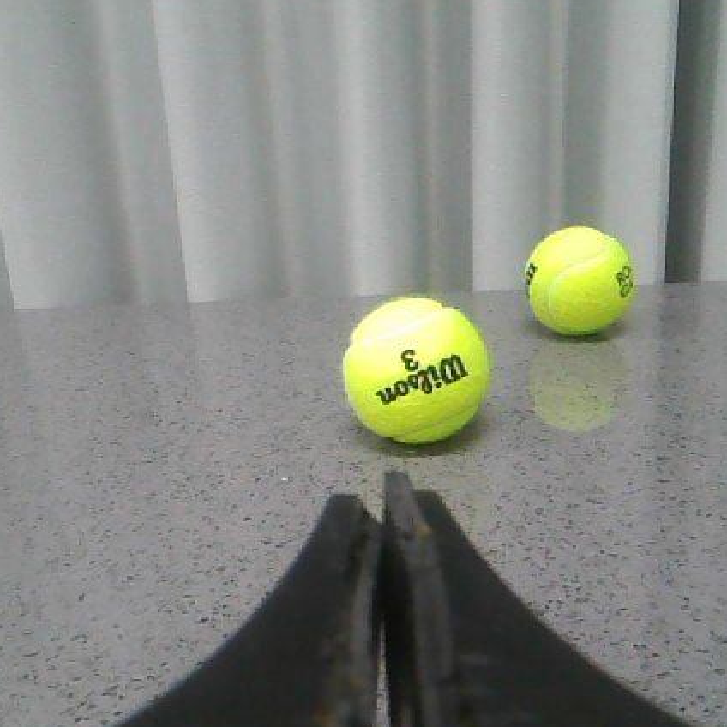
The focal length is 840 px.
(1) Hey, how wide's the tennis ball at (x=417, y=367) in centimetres? Answer in JSON.
Solution: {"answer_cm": 6.5}
